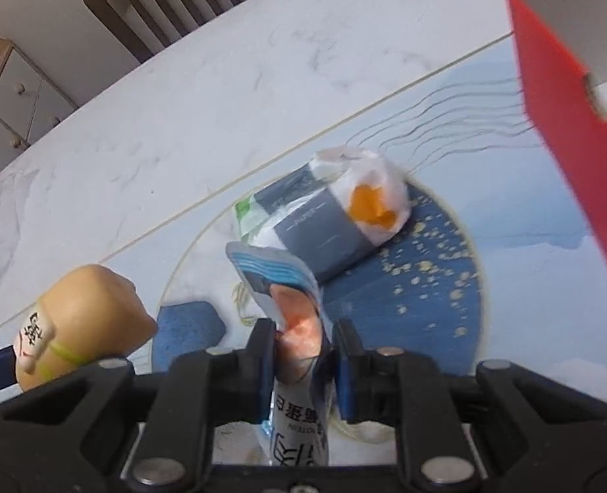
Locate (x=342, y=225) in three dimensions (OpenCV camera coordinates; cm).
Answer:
(2.4, -1.3, 29.5)

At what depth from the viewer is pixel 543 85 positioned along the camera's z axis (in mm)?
254

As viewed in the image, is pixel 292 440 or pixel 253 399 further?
pixel 292 440

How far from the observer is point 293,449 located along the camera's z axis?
0.134m

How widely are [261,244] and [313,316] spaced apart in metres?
0.182

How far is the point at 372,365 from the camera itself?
0.336 feet

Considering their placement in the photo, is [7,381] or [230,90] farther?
[230,90]

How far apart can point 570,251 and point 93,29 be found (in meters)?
1.256

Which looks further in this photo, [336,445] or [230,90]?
[230,90]

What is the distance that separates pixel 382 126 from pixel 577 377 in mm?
238

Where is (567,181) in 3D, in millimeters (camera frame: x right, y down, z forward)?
(170, -40, 282)

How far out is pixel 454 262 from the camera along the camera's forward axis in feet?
0.971

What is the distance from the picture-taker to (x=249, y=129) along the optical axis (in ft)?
1.457

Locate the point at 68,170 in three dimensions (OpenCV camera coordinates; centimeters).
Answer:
(-29.9, -9.3, 56.8)

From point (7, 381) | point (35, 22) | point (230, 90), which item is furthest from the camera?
point (35, 22)

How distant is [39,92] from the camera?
1120 millimetres

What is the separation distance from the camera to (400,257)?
314 millimetres

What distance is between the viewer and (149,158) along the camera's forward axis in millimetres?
496

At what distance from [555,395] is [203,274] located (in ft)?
1.079

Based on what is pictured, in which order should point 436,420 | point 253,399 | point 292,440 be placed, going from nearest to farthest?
point 436,420
point 253,399
point 292,440

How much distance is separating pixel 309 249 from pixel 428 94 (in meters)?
0.172

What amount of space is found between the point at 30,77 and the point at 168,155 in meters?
0.920

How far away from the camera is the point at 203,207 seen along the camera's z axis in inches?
16.59
